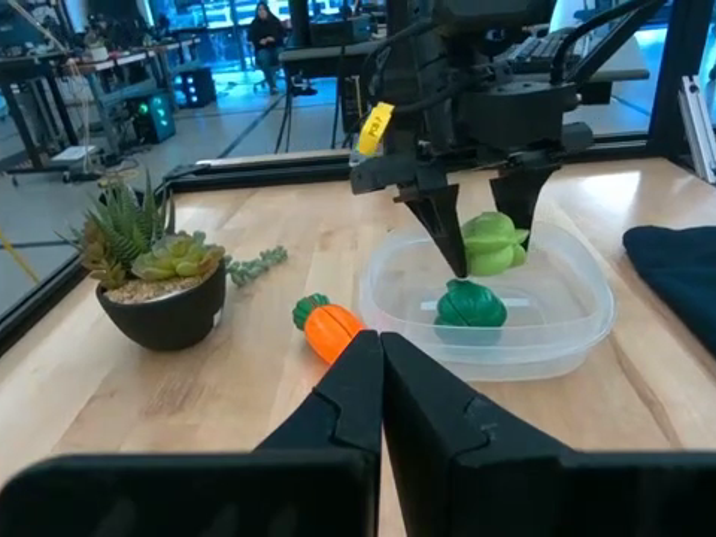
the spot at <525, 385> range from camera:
32.3 centimeters
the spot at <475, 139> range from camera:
33.3 centimeters
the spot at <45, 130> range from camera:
403.3 centimeters
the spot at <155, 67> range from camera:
452.8 centimeters
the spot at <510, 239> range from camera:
35.7 centimeters
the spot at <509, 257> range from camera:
36.2 centimeters
